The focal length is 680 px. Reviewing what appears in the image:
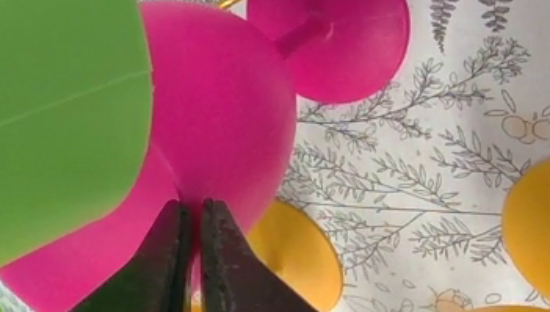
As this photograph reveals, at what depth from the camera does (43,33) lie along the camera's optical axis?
0.096m

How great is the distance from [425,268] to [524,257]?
0.049m

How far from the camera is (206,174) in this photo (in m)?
0.151

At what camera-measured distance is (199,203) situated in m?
0.143

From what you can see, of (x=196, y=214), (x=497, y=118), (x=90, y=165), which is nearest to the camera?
(x=90, y=165)

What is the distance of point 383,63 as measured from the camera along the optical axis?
0.286 meters

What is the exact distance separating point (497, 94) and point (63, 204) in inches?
7.86

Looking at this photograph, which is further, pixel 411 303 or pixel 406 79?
pixel 411 303

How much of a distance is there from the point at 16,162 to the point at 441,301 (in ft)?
0.873

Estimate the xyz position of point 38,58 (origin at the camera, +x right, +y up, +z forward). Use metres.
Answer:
(-0.035, 0.014, 0.096)

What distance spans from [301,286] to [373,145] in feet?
0.333

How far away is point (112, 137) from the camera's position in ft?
0.360

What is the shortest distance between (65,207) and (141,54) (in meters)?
0.029

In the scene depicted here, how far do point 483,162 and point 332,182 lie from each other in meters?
0.076

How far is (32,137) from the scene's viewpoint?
0.098 metres

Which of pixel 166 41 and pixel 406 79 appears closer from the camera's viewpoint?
pixel 166 41

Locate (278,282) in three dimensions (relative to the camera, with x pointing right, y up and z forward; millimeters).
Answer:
(0, -18, 97)

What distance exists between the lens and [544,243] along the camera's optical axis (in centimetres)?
28.1

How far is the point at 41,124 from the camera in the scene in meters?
0.098

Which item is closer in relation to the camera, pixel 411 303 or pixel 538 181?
pixel 538 181

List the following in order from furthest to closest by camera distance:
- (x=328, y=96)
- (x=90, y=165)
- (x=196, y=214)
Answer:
(x=328, y=96)
(x=196, y=214)
(x=90, y=165)

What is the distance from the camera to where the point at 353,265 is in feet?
1.145

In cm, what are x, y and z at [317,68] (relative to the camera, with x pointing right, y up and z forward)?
(1.8, 3.9, 30.1)
